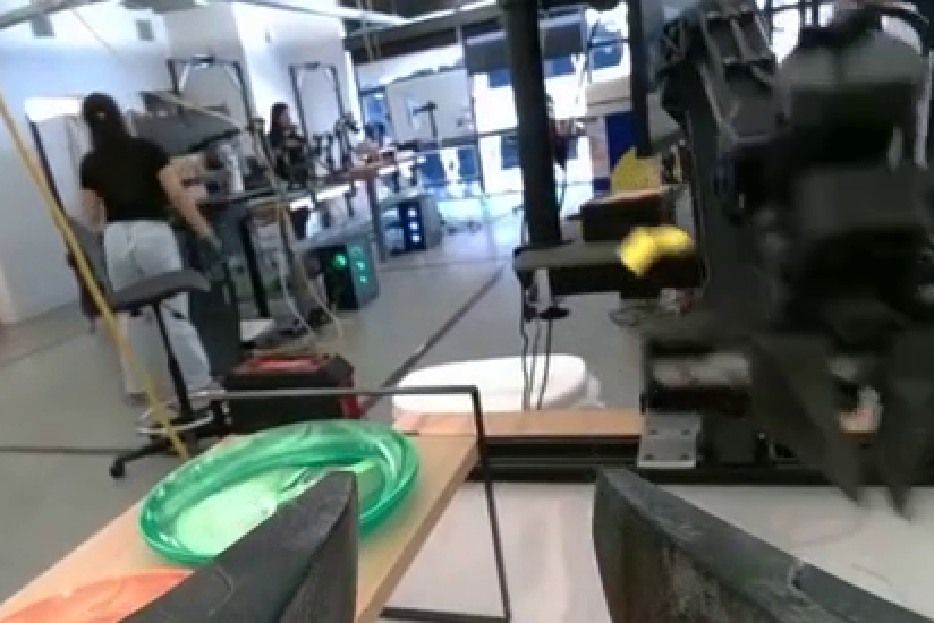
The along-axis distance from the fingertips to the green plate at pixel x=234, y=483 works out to 29.1 cm.
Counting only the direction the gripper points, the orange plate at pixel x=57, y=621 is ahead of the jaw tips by 17.4 cm.
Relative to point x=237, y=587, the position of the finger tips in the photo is higher.
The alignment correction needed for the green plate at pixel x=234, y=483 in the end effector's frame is 11.4 cm to the left and 14.6 cm down.
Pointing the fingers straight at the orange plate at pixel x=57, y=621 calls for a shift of 16.8 cm to the left and 15.4 cm down.
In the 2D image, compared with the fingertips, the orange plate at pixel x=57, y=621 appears lower.
